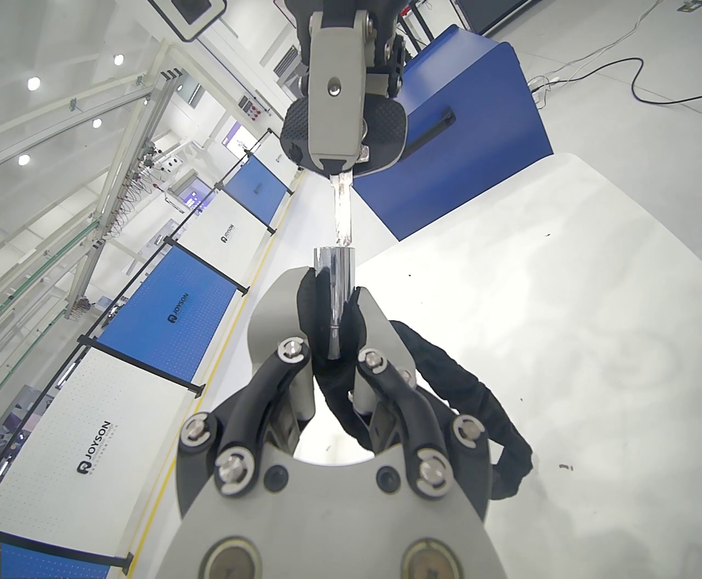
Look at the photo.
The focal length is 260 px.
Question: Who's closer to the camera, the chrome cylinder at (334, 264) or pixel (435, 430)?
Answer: Pixel (435, 430).

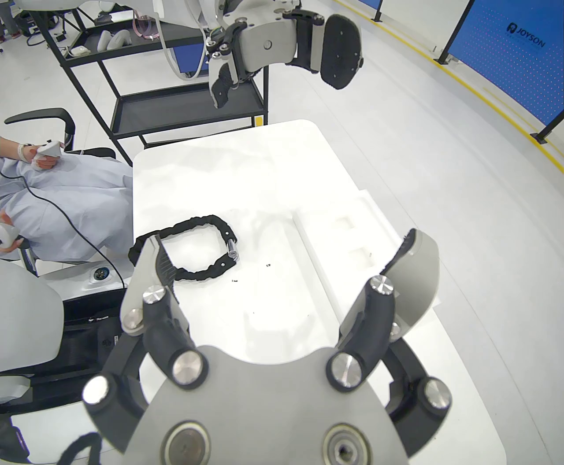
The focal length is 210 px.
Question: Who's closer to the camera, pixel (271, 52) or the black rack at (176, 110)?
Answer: Pixel (271, 52).

